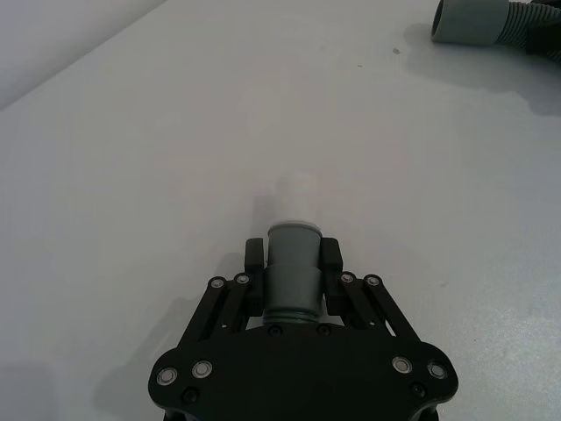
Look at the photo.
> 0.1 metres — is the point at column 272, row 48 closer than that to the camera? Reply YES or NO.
NO
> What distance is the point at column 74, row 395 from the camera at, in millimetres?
139 millimetres
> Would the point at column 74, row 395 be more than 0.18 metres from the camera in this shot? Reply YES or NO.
NO
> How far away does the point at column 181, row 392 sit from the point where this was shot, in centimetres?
9 centimetres
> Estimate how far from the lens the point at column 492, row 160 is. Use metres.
0.21 metres
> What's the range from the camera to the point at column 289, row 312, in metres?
0.14 metres
